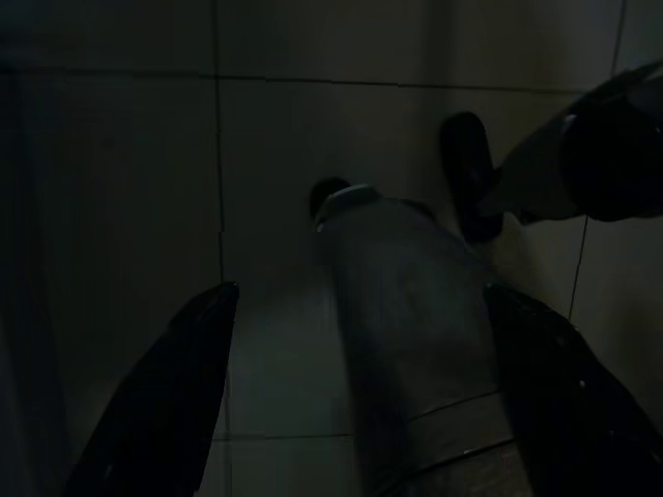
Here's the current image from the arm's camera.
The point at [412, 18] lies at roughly 575 mm from the camera.
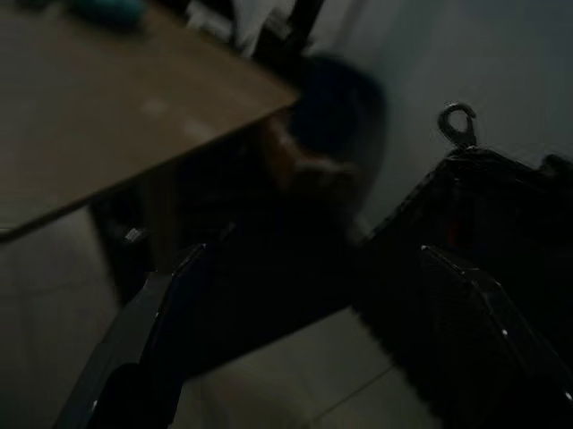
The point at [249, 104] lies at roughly 424 mm from the camera.
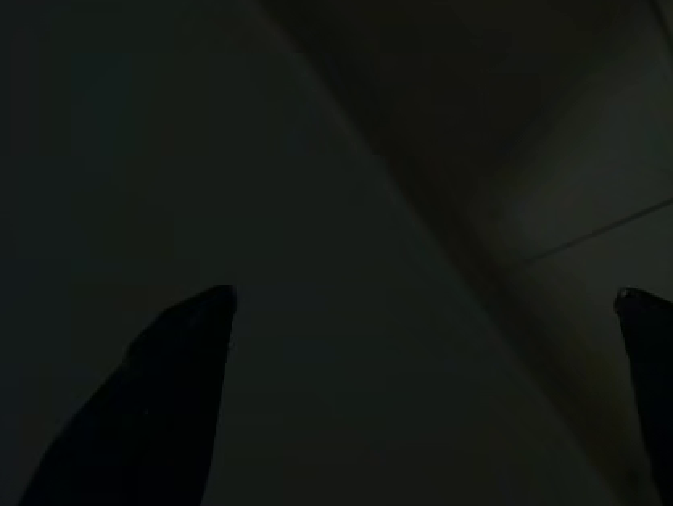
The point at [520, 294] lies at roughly 776 mm from the camera.
